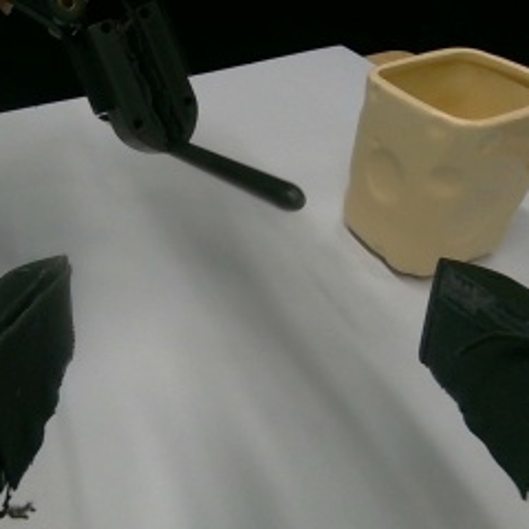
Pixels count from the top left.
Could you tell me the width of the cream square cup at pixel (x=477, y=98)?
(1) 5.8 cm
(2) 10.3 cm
(2)
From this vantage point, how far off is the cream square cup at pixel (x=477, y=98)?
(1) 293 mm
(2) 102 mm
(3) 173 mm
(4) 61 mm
(1)
